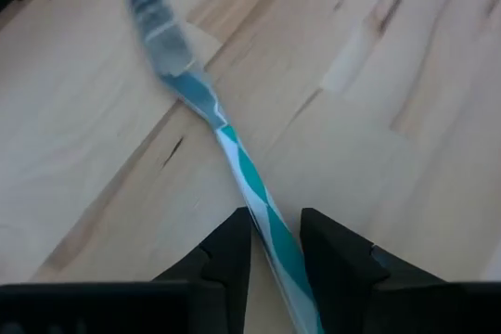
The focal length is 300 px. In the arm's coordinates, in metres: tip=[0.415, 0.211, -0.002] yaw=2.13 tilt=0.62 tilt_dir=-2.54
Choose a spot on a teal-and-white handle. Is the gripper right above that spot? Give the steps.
Teal-and-white handle: pixel (260, 200)
Spot straight below the gripper: (276, 222)
Gap right in the picture ≈ -0.006 m
Gap up in the picture ≈ 0.006 m
Picture right, in the arm's axes = (cos(yaw), sin(yaw)) = (cos(2.13), sin(2.13)) = (-0.531, 0.848)
Picture up, in the arm's axes = (-sin(yaw), cos(yaw)) = (-0.848, -0.531)
Move = gap right · picture right + gap up · picture up = -0.006 · (-0.531, 0.848) + 0.006 · (-0.848, -0.531) = (-0.002, -0.008) m
Goal = tip + move = (0.415, 0.211) + (-0.002, -0.008) = (0.413, 0.203) m
Length of the move = √((-0.002)² + (-0.008)²) = 0.008 m
Lined up (within 0.02 m)? 0.008 < 0.02, so yes
